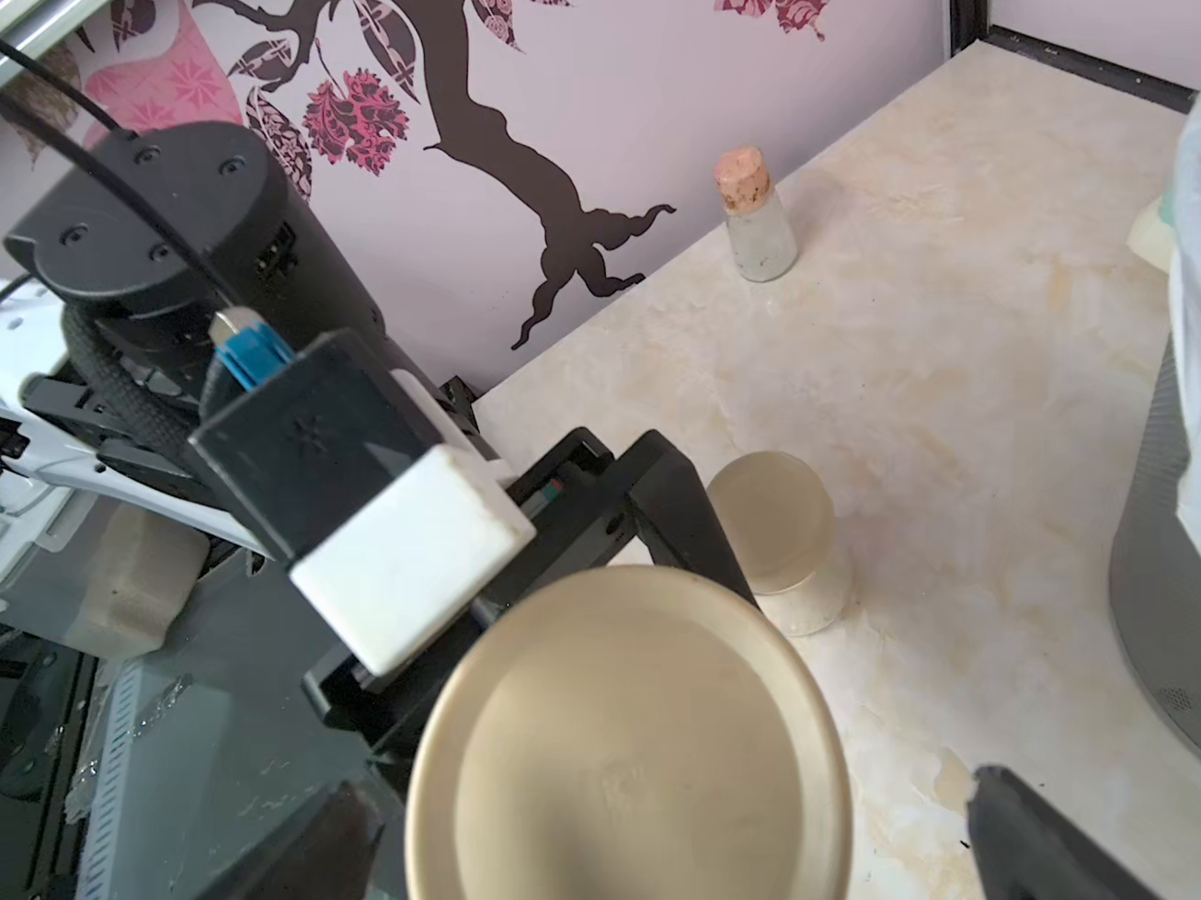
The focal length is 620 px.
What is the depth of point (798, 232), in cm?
65.7
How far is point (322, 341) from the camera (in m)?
0.113
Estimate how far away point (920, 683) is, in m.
0.402
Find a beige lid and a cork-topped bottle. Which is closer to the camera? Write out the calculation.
Beige lid: pixel (767, 493), depth ≈ 38.2 cm
Cork-topped bottle: pixel (760, 233), depth ≈ 60.0 cm
Depths: 38.2 < 60.0
Closer: beige lid
